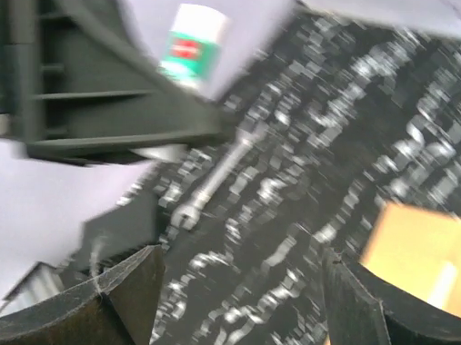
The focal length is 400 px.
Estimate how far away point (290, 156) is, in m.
0.610
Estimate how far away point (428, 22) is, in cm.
61.4
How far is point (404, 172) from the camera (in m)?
0.510
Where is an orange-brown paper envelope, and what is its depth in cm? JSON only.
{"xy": [437, 253], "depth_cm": 43.9}
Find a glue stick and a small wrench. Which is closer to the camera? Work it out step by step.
Glue stick: at (196, 32), depth ≈ 18.3 cm
Small wrench: at (186, 215), depth ≈ 63.7 cm
Comparison: 18.3 < 63.7
Closer to the camera: glue stick
